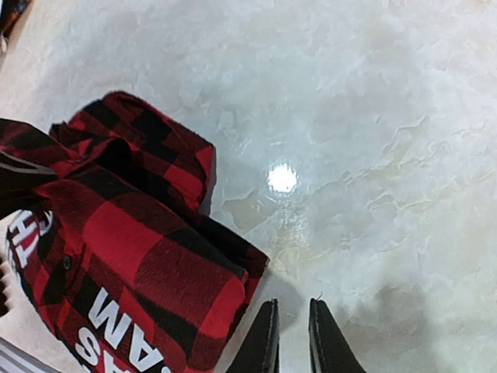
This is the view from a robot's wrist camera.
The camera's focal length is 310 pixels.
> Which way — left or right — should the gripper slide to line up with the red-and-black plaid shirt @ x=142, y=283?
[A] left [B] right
A
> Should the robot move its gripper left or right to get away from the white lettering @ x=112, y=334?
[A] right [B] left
A
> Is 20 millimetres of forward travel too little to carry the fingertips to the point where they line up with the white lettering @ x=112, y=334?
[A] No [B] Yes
B
